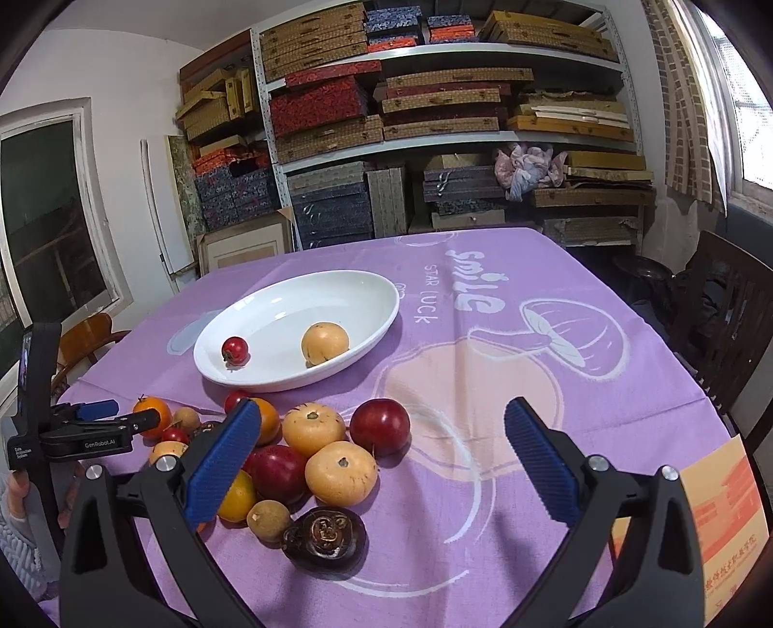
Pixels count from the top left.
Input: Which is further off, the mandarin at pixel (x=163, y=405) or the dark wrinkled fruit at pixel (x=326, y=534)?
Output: mandarin
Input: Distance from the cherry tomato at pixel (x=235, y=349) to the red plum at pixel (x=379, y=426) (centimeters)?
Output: 20.3
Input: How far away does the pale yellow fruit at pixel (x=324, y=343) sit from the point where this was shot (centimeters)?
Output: 27.0
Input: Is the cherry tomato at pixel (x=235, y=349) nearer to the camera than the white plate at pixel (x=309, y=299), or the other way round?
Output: cherry tomato
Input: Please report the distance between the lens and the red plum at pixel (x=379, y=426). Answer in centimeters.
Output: 17.9
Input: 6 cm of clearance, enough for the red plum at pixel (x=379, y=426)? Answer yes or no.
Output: Yes.
